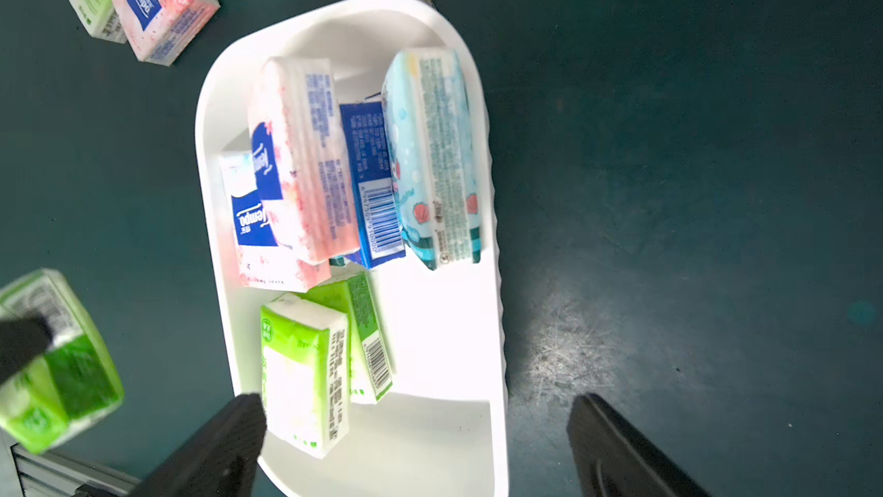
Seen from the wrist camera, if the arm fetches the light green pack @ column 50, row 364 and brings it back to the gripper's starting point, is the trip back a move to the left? no
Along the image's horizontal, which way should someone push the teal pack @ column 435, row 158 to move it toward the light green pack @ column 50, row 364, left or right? left
